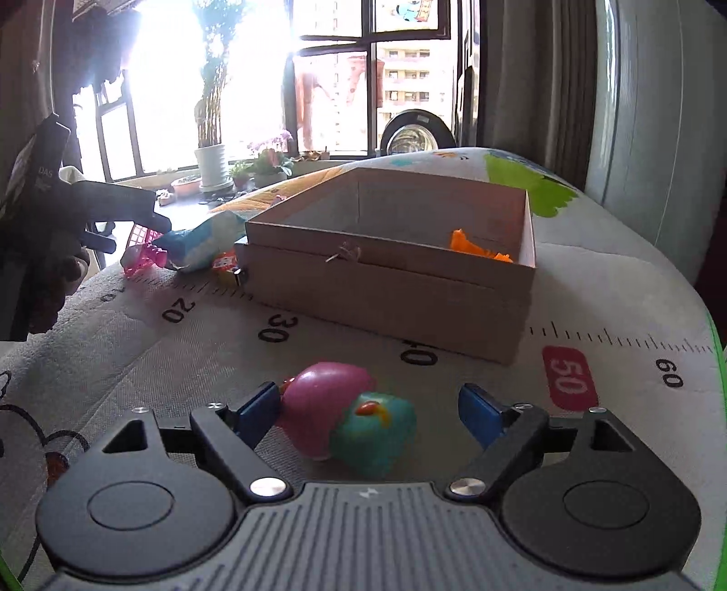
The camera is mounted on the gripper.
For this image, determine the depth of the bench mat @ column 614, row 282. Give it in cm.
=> Around 28.6cm.
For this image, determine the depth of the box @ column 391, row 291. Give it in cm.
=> Around 20.8cm.
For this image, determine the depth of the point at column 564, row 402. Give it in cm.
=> Around 17.5cm.
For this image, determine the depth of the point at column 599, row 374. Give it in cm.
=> Around 19.0cm.
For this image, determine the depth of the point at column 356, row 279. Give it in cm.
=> Around 21.2cm.
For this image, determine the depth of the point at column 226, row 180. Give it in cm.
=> Around 254.3cm.
